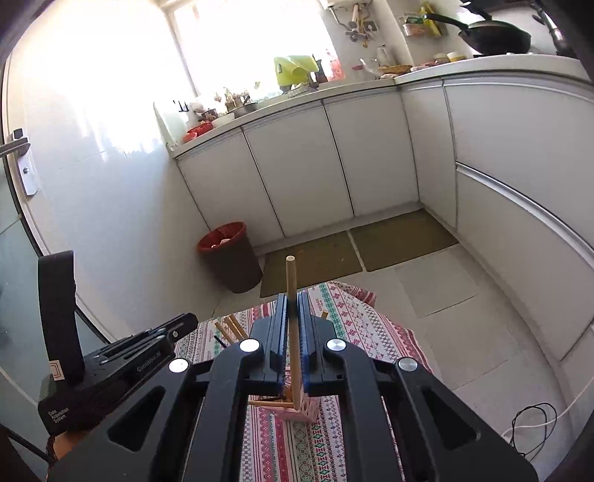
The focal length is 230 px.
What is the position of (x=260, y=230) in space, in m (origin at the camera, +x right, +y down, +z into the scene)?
(-0.182, -0.080, 1.275)

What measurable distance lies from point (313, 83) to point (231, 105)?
23.77 inches

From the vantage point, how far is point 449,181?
764mm

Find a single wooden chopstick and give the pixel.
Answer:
[290, 281]

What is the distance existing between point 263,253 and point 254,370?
4.266ft

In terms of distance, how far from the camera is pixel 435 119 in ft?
2.238

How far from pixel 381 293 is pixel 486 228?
1.605 ft

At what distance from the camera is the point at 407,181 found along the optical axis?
3.624 feet

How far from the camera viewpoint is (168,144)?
0.988 m

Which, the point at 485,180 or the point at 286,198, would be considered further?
the point at 286,198

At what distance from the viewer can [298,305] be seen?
0.373 ft

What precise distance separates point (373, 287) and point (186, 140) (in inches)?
46.64

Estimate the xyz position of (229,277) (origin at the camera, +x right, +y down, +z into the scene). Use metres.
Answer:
(-0.315, 0.160, 1.088)

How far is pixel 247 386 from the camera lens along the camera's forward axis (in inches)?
2.59

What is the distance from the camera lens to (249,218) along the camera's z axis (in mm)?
1232

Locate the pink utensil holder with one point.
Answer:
[303, 408]

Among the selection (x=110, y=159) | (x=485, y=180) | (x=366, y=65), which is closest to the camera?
(x=485, y=180)

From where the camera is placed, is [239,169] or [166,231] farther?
[239,169]

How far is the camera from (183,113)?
119.3 centimetres
